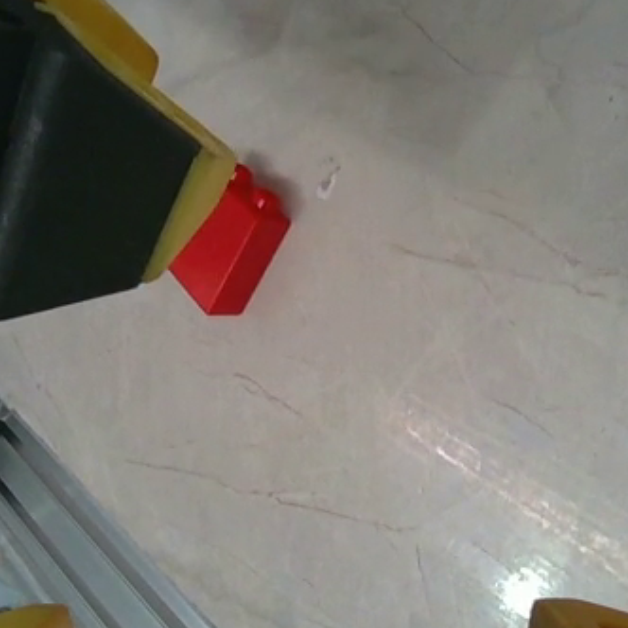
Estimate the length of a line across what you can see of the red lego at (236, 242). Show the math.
Real size ≈ 4.4 cm
Opposite edges: (197, 302), (271, 192)
Size in the image = √((271 - 197)² + (302 - 192)²) = 133 px
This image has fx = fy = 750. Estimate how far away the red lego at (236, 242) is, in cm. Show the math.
Distance = focal length · real size / size in the image = 750 · 4.4 / 133 = 24.8 cm
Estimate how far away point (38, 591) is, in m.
0.362
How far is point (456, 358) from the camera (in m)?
0.201
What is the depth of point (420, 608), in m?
0.213
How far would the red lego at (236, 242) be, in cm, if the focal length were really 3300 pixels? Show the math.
Distance = focal length · real size / size in the image = 3300 · 4.4 / 133 = 109.2 cm
